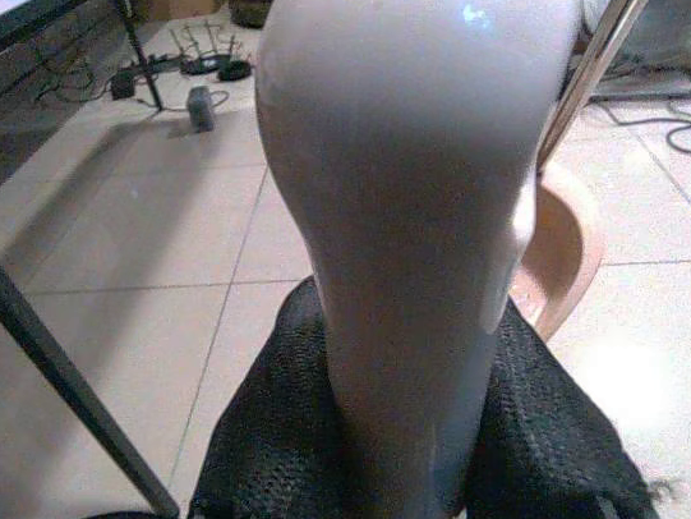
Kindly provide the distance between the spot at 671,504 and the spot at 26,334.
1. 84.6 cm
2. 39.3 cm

1. 84.6 cm

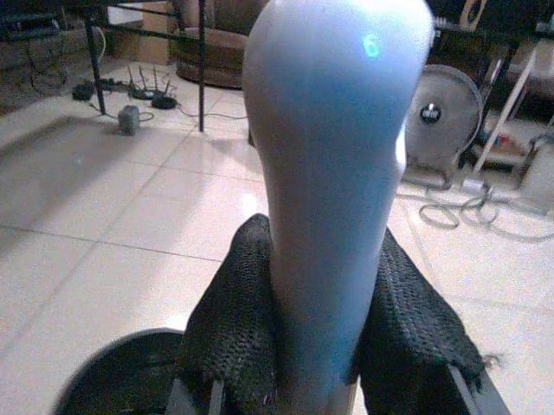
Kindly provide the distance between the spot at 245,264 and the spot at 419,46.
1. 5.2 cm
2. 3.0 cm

1. 5.2 cm

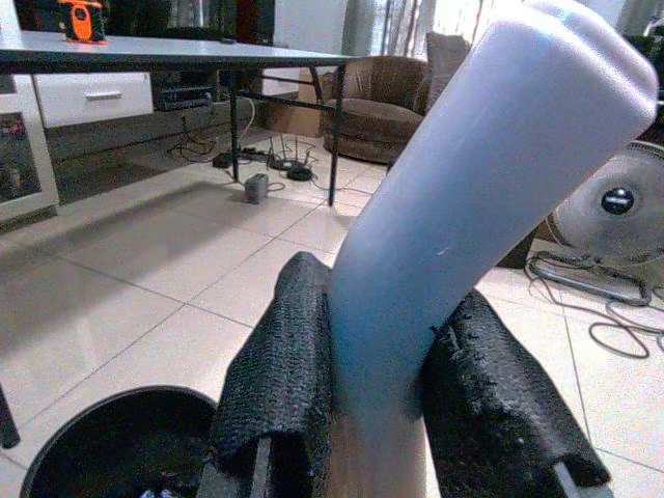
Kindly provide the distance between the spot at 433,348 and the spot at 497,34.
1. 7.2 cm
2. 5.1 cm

2. 5.1 cm

